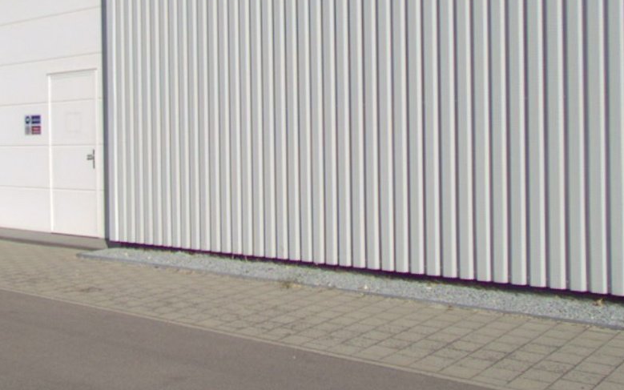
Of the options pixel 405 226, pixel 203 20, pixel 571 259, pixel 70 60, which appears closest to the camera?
pixel 571 259

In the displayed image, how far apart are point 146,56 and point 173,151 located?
115cm

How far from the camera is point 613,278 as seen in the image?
6.25m

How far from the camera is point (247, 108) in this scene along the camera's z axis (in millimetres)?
8139

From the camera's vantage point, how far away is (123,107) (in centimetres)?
923

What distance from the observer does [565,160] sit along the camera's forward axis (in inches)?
251

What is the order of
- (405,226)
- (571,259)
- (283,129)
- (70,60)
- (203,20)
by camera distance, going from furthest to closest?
(70,60) → (203,20) → (283,129) → (405,226) → (571,259)

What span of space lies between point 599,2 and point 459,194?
5.96 feet

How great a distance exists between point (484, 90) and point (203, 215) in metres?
3.34

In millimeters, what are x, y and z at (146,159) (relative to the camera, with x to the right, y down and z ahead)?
(-1909, -390, 9022)

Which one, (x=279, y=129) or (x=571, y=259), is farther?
(x=279, y=129)

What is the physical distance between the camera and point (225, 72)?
326 inches

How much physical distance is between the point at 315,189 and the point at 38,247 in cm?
436

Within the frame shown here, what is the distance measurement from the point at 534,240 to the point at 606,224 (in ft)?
1.85

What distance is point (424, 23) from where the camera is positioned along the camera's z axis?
6.98 meters

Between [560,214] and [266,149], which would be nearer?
[560,214]

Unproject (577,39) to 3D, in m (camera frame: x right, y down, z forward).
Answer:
(1.99, -1.16, 6.28)

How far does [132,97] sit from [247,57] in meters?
1.78

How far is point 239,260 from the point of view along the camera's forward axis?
839cm

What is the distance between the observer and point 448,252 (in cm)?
696

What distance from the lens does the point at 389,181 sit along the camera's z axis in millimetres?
7255

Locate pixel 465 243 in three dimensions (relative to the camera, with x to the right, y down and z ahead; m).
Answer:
(1.26, 0.39, 6.96)

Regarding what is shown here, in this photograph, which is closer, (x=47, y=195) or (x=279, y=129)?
(x=279, y=129)
